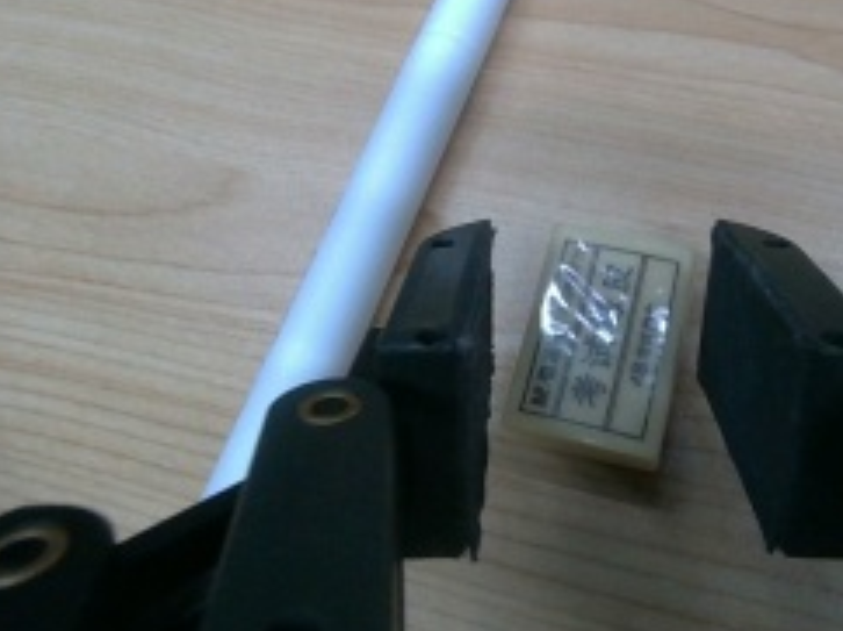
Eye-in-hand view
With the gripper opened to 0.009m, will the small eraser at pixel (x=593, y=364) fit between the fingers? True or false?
False.
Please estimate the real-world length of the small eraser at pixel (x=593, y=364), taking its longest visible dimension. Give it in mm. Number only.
32
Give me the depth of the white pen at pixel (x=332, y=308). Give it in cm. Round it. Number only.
12
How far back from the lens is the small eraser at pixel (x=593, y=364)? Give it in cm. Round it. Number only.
11
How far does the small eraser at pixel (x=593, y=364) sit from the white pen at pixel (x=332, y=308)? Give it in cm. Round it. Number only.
4
